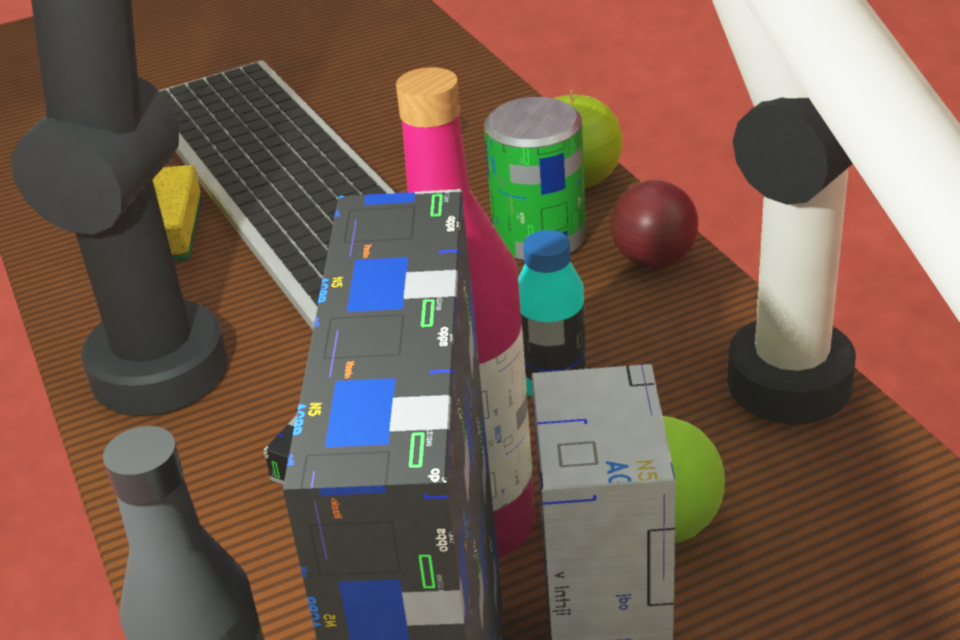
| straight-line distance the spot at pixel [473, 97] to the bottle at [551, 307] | 46.1 cm |
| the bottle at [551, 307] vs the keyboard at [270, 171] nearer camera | the bottle |
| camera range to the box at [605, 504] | 62.3 cm |
